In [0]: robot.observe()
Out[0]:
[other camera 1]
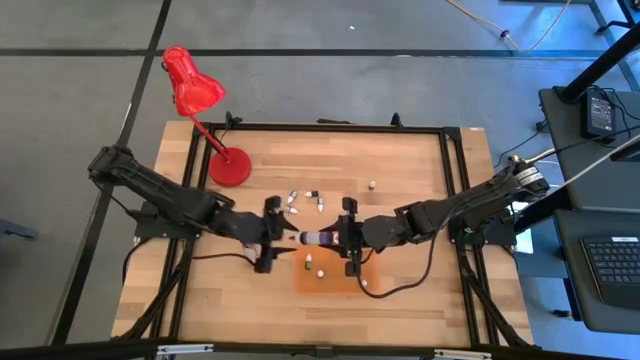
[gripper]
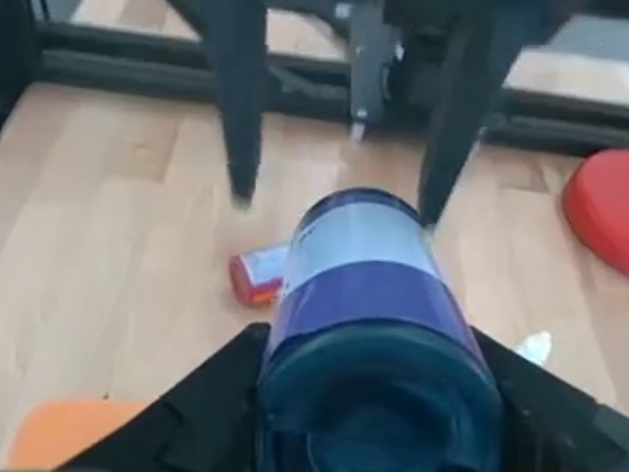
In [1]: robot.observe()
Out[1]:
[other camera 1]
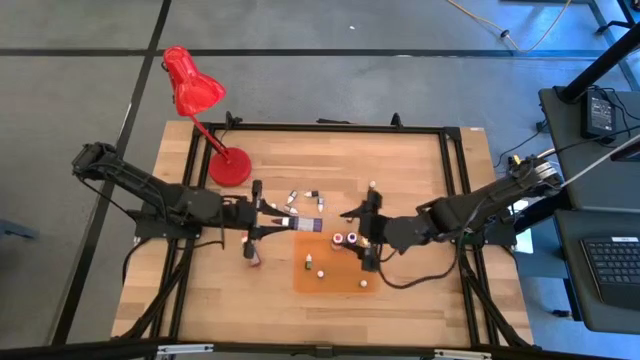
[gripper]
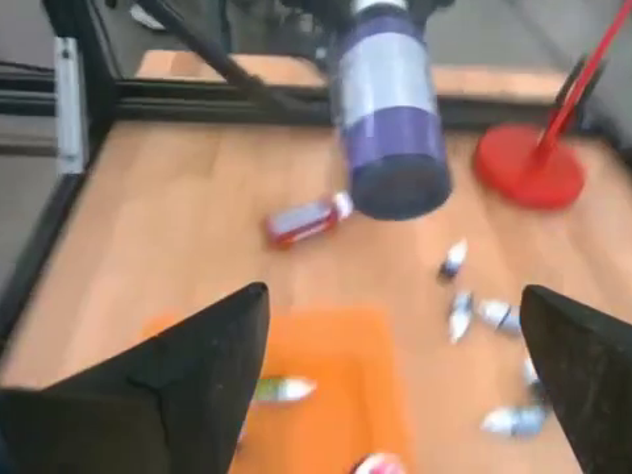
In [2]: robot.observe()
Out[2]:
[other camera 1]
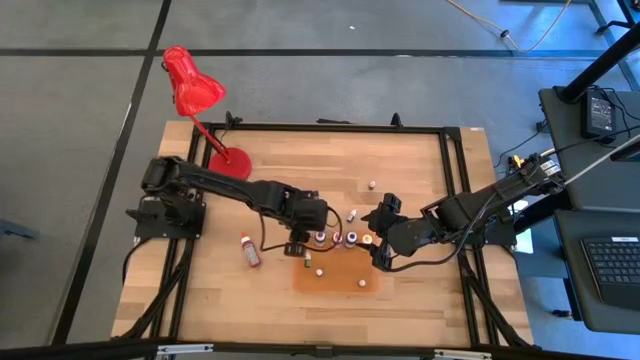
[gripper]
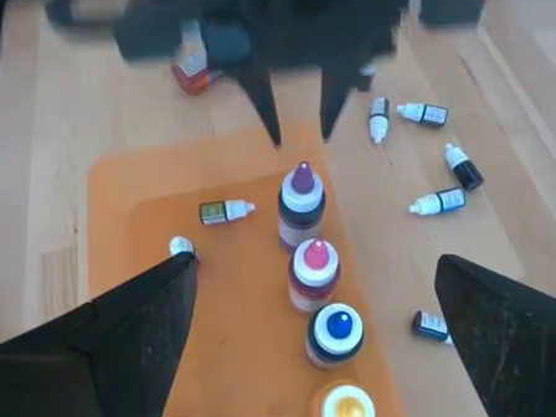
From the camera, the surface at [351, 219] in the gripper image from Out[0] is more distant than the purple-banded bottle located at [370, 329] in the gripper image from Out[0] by 1.7in.
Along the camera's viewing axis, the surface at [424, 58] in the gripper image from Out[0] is 20.7in out.
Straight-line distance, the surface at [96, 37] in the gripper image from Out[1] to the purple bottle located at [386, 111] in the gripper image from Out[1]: 20.3in.
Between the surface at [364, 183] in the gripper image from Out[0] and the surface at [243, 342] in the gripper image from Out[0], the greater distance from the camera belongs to the surface at [364, 183] in the gripper image from Out[0].
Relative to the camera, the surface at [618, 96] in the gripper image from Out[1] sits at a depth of 94.5in.
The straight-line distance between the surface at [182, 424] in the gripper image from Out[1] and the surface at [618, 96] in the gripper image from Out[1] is 121.8in.
